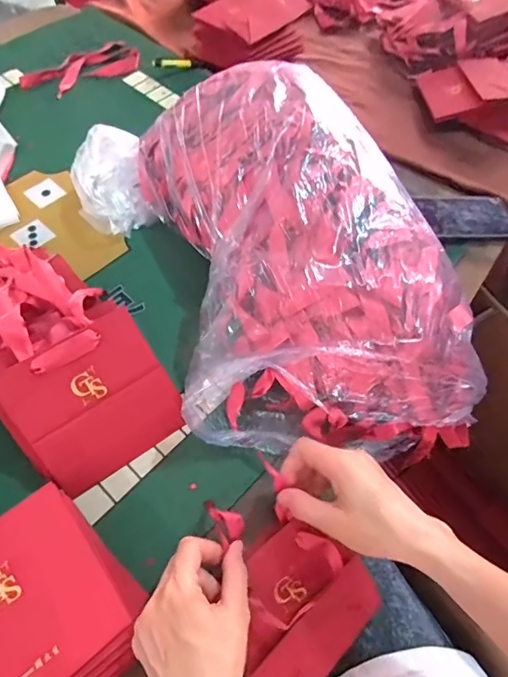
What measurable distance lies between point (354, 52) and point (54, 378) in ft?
2.68

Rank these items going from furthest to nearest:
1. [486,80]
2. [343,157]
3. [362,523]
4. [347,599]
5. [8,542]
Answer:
[486,80] → [343,157] → [347,599] → [8,542] → [362,523]

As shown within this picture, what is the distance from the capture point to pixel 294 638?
400 millimetres

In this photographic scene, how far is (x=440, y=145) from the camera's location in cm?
68.8

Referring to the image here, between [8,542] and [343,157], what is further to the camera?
[343,157]

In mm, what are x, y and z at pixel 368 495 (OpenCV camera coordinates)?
(87, 120, 344)

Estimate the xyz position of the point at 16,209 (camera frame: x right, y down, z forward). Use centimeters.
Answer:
(-32.3, -17.5, 61.2)

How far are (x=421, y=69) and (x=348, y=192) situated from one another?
54.9cm

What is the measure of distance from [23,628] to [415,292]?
431mm

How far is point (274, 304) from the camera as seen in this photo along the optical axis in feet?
1.53

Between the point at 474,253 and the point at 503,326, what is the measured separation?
0.15 metres

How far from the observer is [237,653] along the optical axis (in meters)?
0.32

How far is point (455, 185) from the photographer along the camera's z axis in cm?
65.8

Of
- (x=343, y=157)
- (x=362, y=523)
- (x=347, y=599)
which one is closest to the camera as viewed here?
(x=362, y=523)

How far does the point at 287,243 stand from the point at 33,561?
36.4cm

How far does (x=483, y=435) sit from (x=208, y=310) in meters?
0.61

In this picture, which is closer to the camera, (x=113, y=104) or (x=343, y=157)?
(x=343, y=157)

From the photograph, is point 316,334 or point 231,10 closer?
point 316,334

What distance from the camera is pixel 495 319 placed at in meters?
0.68

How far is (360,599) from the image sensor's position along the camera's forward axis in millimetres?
421

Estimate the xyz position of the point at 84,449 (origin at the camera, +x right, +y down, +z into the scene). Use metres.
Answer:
(-0.163, 0.107, 0.433)

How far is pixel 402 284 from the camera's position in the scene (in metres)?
0.43

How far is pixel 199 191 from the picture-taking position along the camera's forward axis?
51.4 cm
